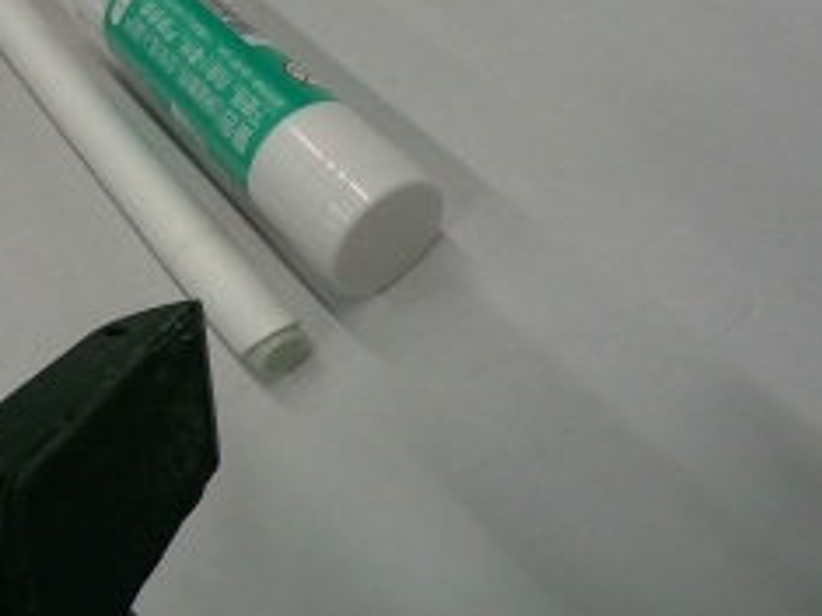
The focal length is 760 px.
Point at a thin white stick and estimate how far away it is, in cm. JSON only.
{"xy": [253, 320], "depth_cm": 13.4}
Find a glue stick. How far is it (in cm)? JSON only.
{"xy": [306, 166], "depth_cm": 13.0}
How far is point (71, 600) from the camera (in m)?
0.065
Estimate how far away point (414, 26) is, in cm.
17.4
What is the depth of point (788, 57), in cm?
15.8
